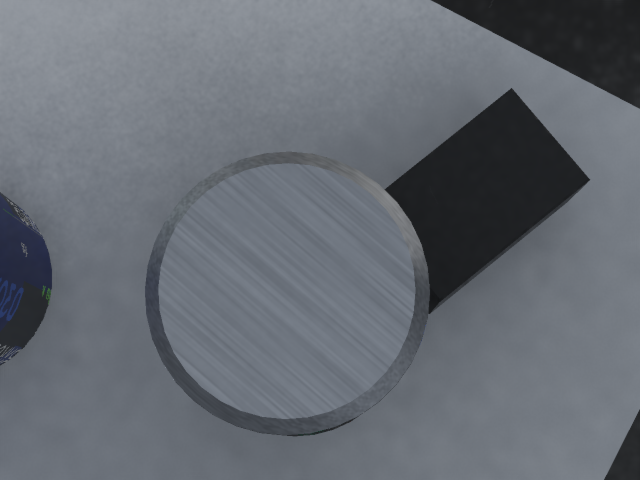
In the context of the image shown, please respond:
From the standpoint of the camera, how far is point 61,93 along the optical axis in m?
0.45

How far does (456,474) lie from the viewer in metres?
0.43

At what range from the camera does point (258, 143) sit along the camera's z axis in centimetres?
45.1

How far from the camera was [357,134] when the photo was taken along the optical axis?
45.2 cm

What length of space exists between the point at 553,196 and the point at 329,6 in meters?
0.11

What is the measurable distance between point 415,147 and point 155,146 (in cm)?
9.0

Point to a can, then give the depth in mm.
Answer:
(287, 293), 333 mm

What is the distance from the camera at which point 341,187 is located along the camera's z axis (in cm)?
33.7

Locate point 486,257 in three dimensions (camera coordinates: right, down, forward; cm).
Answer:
(5.2, 0.5, 40.5)

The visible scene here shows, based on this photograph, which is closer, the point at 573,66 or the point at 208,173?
the point at 208,173

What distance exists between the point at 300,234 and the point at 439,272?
0.269ft

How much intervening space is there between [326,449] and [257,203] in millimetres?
128

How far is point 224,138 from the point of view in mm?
452

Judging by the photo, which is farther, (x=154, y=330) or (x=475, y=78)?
(x=475, y=78)

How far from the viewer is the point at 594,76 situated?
62.3cm

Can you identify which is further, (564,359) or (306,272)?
(564,359)

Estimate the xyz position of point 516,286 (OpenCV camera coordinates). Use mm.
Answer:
(67, 16, 443)

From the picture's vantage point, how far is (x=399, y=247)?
13.17 inches
